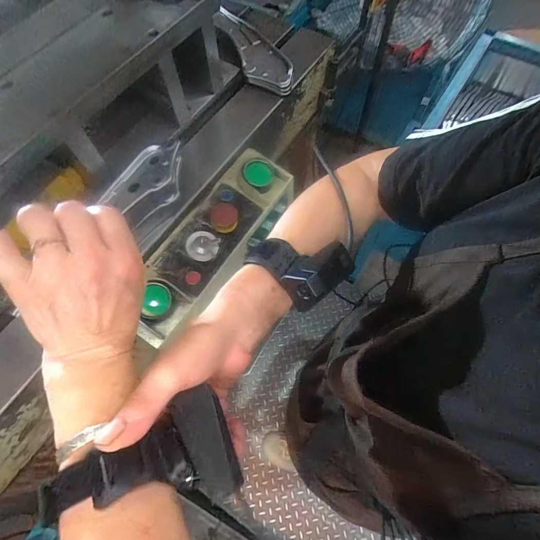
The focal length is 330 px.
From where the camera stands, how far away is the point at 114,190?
0.66 m

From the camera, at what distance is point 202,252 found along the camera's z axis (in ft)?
2.30

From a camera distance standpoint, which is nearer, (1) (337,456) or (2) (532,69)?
(1) (337,456)

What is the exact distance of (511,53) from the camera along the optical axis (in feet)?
3.47

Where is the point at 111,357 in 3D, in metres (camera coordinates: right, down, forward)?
(-0.113, 0.062, 0.236)

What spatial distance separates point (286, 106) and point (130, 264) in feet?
2.75

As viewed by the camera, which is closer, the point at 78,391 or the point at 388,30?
the point at 78,391

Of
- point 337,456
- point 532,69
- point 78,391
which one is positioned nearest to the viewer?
point 78,391

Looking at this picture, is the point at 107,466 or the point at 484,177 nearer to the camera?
the point at 107,466

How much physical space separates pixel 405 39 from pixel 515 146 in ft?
5.70

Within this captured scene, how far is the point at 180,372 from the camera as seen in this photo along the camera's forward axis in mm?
217

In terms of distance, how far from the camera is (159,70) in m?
0.67

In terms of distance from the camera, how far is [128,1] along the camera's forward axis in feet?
2.18

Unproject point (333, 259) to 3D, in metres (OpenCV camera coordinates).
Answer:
(0.053, -0.009, 0.275)

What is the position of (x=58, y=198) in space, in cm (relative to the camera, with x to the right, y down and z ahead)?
(-44.2, -15.0, 68.9)

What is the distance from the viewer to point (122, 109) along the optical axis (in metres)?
0.74

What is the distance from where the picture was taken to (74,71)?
1.919ft

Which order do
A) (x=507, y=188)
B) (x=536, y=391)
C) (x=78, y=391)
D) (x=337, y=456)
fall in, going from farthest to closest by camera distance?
1. (x=337, y=456)
2. (x=507, y=188)
3. (x=78, y=391)
4. (x=536, y=391)

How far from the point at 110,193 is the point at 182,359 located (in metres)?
0.56

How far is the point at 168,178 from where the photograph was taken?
2.118 ft

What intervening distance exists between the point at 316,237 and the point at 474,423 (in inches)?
7.53

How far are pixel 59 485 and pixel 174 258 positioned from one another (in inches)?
21.44

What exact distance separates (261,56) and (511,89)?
0.87 m
